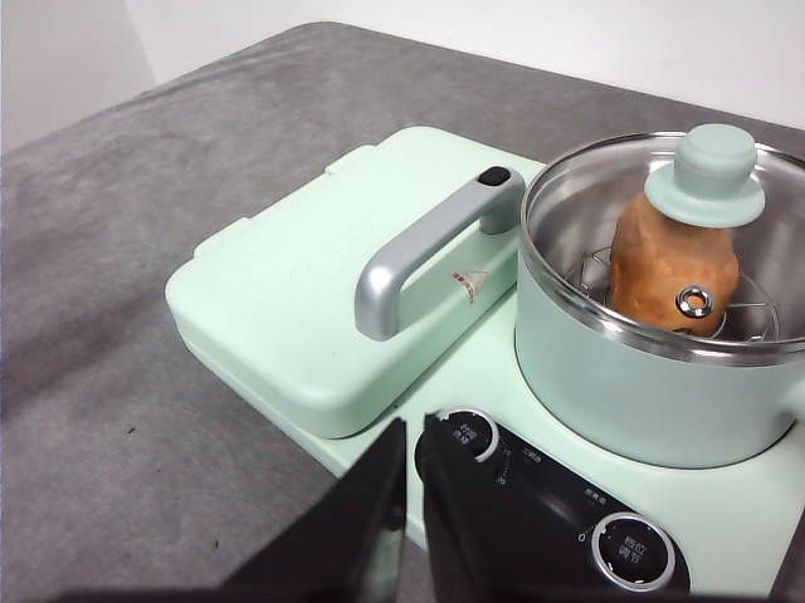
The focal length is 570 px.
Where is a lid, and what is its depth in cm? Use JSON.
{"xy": [706, 189], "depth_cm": 23.9}
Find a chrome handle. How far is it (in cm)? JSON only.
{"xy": [491, 197], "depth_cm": 32.6}
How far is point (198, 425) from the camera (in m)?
0.384
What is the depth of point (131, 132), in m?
0.706
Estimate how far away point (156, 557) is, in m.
0.321
